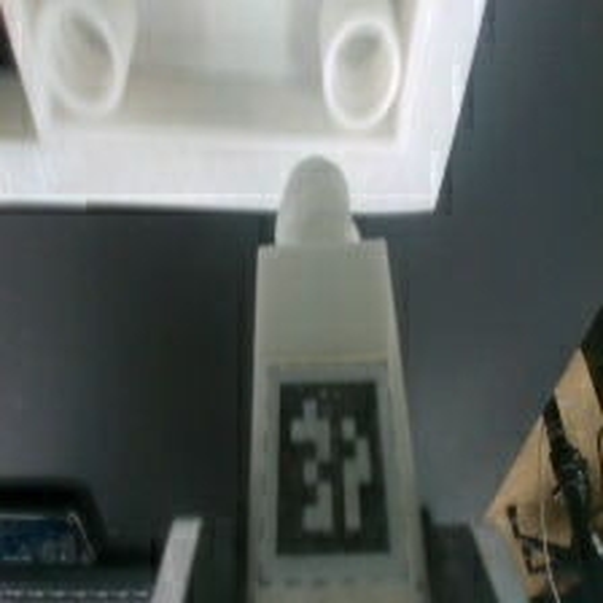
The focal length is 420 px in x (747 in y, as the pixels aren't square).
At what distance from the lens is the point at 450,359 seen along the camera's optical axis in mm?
319

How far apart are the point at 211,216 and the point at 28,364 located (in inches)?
6.32

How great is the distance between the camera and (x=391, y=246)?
0.261 metres

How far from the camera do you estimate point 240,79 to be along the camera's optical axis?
19.5cm

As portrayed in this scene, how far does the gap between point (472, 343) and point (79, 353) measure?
0.279 metres

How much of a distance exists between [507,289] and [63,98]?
261 mm

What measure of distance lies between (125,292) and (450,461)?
0.292 m

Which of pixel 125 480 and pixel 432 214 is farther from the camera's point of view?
pixel 125 480

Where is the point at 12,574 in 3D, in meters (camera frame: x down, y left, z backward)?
(0.153, 0.286, -0.413)

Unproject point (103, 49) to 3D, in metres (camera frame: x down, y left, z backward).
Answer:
(-0.055, 0.080, -0.169)

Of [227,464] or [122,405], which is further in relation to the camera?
[227,464]

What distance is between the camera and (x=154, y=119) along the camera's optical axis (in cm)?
18.0

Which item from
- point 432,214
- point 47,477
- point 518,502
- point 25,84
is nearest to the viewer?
point 25,84

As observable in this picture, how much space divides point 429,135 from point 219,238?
0.409ft

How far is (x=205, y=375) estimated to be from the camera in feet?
1.032

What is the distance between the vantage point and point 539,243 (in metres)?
0.266

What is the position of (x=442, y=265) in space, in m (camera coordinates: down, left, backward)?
(-0.011, -0.087, -0.271)

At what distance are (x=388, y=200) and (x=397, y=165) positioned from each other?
13 millimetres

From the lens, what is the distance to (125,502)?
1.318 ft

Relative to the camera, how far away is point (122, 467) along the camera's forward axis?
37.1 cm

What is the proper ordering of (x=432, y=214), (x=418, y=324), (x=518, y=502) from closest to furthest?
1. (x=432, y=214)
2. (x=418, y=324)
3. (x=518, y=502)

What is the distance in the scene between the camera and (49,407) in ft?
1.066

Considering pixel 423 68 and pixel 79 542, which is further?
pixel 79 542
